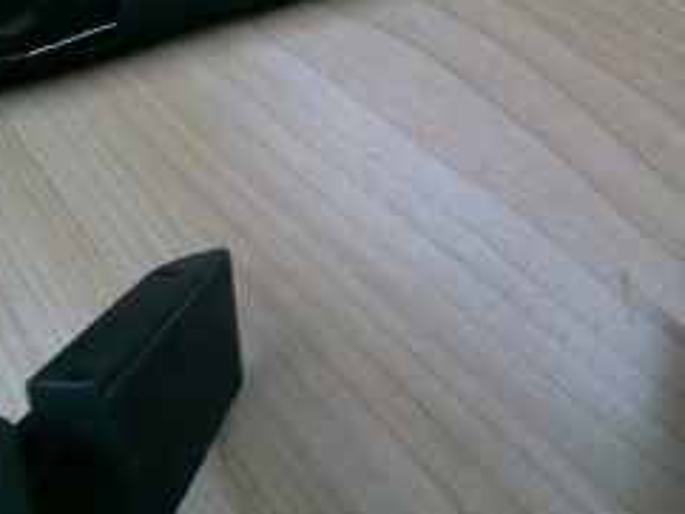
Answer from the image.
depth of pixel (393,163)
12.3 cm
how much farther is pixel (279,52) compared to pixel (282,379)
3.4 cm
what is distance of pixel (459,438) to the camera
9.7 cm
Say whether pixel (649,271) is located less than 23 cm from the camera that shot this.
yes
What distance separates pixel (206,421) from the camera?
7.9 cm
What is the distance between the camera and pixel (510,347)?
10.3 cm
